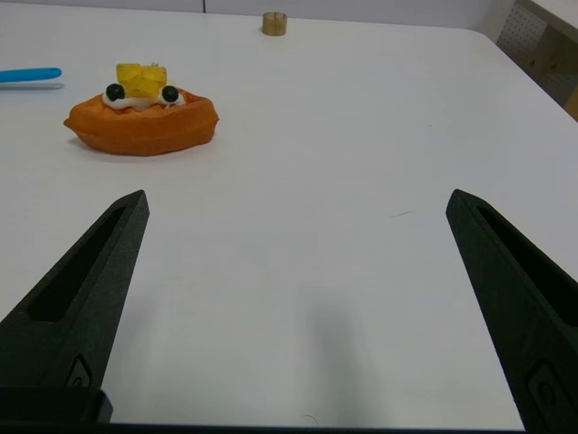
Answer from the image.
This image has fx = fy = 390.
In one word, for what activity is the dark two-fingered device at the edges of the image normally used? Grasping
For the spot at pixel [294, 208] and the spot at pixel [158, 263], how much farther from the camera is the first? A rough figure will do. 46 mm.
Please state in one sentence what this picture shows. The picture shows a white tabletop viewed between two dark gripper fingers, with an orange toy with googly-looking eyes, part of a blue object and a small tan cylindrical object on it.
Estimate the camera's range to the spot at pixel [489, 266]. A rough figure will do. 99 mm.
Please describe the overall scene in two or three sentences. A smooth white table fills most of the view, and two dark gripper fingers extend in from the left and right edges. An orange toy with white and dark eyes and a yellow piece on top rests on the left side of the table. Part of a blue object is visible at the left edge, and a small tan cylindrical object stands near the far edge.
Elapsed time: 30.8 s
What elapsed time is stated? 30.8 seconds
